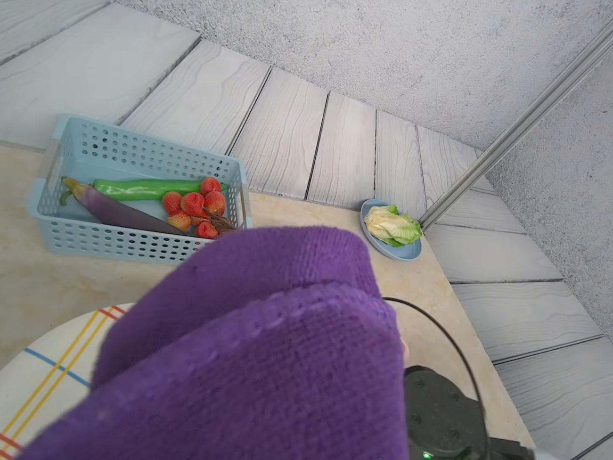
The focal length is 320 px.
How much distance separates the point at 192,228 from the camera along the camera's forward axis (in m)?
0.476

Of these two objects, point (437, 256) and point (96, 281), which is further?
point (437, 256)

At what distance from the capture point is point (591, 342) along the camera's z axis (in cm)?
74.5

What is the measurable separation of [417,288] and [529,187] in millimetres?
392

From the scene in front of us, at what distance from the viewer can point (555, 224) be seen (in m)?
0.766

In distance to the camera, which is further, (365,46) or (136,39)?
(365,46)

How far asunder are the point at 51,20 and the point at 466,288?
98.1 centimetres

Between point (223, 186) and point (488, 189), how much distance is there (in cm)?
77.3

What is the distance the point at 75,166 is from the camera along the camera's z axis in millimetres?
453

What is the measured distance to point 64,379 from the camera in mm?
257

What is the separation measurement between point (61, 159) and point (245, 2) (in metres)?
0.459

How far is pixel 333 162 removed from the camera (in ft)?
2.429

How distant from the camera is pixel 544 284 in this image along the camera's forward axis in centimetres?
81.2

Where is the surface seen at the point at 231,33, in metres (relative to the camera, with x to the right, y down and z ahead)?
(-0.162, -0.394, 0.690)

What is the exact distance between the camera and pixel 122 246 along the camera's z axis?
400 mm

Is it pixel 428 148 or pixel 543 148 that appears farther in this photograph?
pixel 428 148

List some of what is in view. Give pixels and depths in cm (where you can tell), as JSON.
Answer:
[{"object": "cloth", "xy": [253, 390]}, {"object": "plate", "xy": [33, 390], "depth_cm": 24.6}]

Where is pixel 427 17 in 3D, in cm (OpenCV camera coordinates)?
(25.0, -41.0, 68.0)
